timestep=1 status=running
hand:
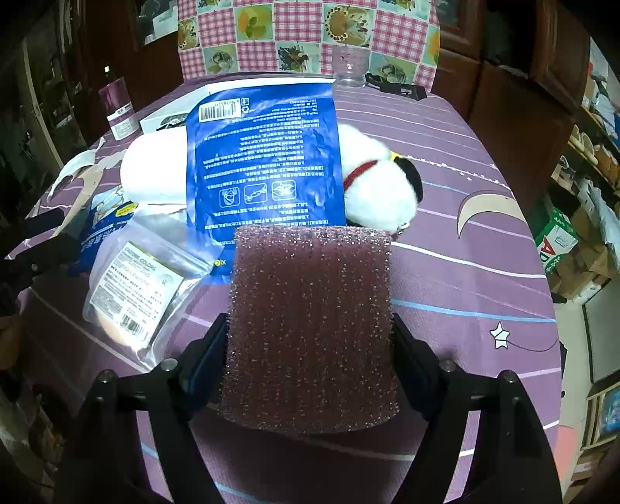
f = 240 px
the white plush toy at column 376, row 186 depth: 134 millimetres
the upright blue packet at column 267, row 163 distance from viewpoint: 132 millimetres
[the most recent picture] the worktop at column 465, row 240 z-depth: 158 millimetres
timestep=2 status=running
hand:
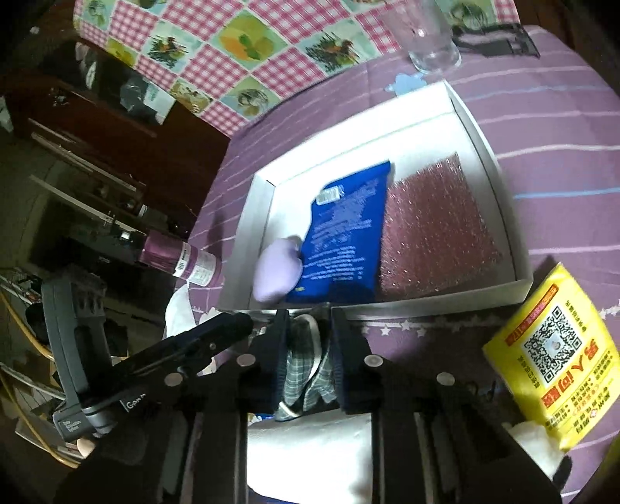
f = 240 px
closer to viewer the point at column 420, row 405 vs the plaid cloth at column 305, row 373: the point at column 420, row 405
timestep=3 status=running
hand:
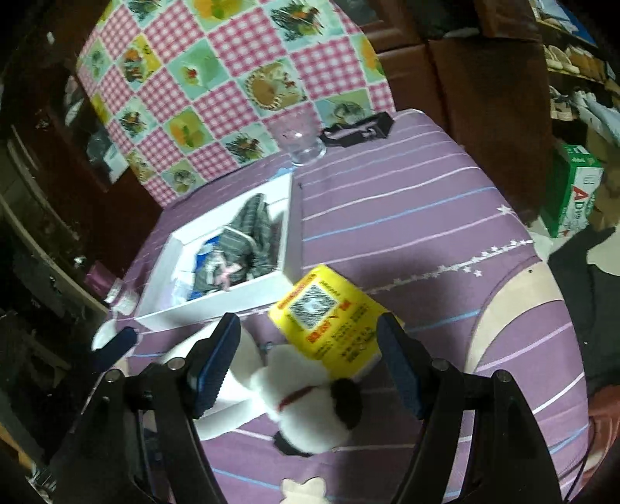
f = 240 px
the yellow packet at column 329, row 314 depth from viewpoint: 184 millimetres
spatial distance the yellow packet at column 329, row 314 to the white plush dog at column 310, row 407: 77 millimetres
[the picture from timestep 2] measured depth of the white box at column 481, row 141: 117 millimetres
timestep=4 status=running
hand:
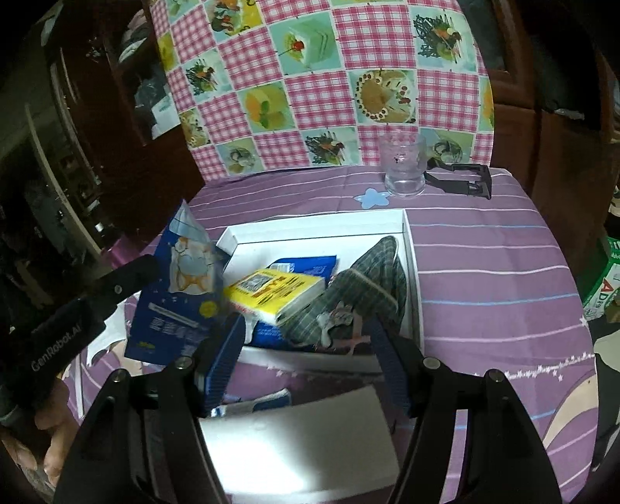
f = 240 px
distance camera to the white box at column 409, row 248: 249 millimetres
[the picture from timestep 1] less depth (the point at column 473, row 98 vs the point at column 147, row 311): the point at column 147, row 311
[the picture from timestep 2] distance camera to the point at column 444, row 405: 54 millimetres
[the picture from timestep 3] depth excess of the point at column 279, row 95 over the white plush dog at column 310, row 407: 299 millimetres
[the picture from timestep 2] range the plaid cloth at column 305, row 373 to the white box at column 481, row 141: 183 millimetres
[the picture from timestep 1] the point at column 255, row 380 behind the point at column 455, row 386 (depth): 31 millimetres
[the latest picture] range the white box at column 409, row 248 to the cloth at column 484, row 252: 113 millimetres
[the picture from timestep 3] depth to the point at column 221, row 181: 614 millimetres
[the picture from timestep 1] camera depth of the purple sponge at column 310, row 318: 99 millimetres
